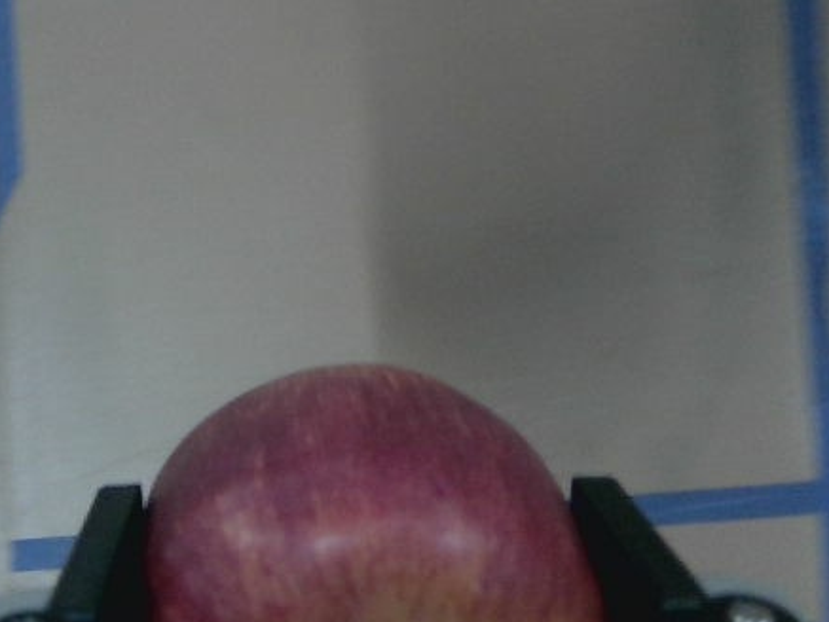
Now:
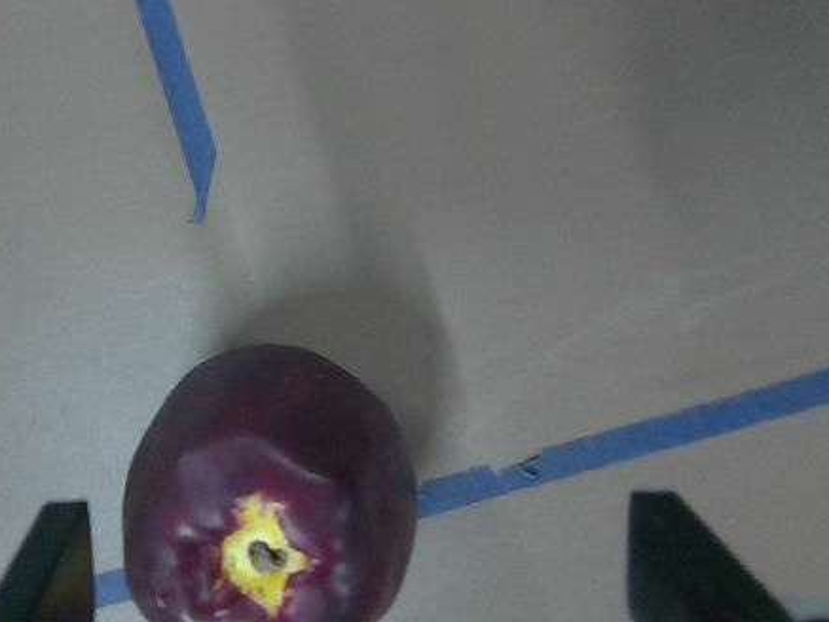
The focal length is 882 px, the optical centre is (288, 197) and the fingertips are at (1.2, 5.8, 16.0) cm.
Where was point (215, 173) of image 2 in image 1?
[15, 191]
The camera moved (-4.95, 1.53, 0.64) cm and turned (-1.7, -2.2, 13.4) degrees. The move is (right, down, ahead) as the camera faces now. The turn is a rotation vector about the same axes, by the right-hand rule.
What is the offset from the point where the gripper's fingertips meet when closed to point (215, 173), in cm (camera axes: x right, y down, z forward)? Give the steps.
Match in image 1: (15, 191)
Lens distortion: small
With the camera's turn undone = (15, 191) rotated by (1.7, 2.2, -13.4) degrees = (54, 224)
Shift in x = 54 - 215 = -161 px
Pixels from centre = 54 - 288 = -234 px
Depth = (focal length * move right - pixels from centre * move ahead) / shift = (882 * (-4.95) - (-234) * 0.64) / (-161) = (-4365.9 - (-149.76)) / (-161) = -4216.14 / (-161) = 26.2 cm
Right of the camera = (x - centre x) * depth / focal length = (215 - 288) * 26.2 / 882 = -2.2 cm
Down from the camera = (y - centre y) * depth / focal length = (173 - 197) * 26.2 / 882 = -0.7 cm
From the fingertips = (right, down, depth) - fingertips = (-2.2, -0.7, 26.2) - (1.2, 5.8, 16.0) = (-3.4, -6.5, 10.2) cm
Between the fingers? no
